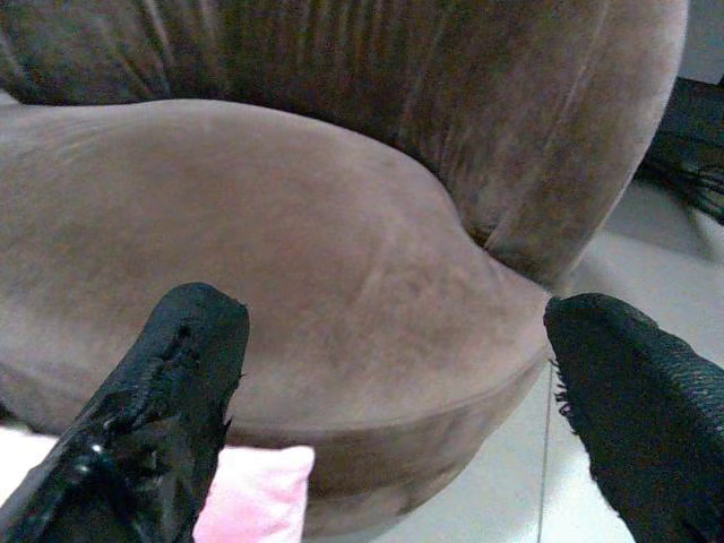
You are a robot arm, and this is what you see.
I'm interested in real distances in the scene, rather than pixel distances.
Quick check: how far is point (x=238, y=121) from point (x=234, y=51)? A rough figure will do. Write numbers in words.
fifteen centimetres
Quick check: how far is point (x=312, y=365) from point (x=290, y=260)? A rough figure will do. Write numbers in words.
ten centimetres
Quick check: how far is point (x=614, y=140) from point (x=455, y=371)? A rough figure will do. Write numbers in words.
twenty-three centimetres
is point (x=286, y=524) nearer to camera compared to point (x=234, y=51)
yes
Of the two, point (x=312, y=365) and point (x=290, y=260), which one is farther back?
point (x=290, y=260)
